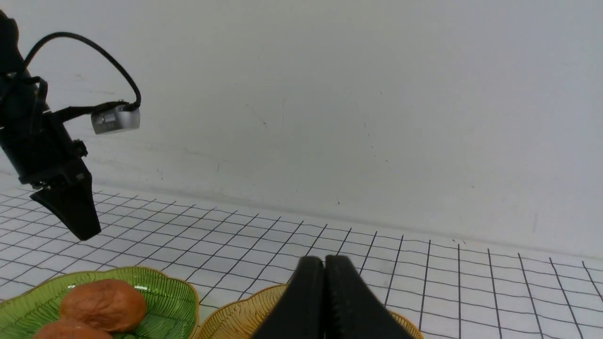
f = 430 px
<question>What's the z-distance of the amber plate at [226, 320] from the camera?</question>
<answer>50.7 cm</answer>
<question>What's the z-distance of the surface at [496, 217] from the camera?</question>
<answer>75.4 cm</answer>
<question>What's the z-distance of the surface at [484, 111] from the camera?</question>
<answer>69.4 cm</answer>
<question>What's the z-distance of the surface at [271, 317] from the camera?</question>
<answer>8.4 cm</answer>
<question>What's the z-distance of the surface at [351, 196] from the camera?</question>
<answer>82.7 cm</answer>
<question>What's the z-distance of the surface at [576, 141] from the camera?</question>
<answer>66.8 cm</answer>
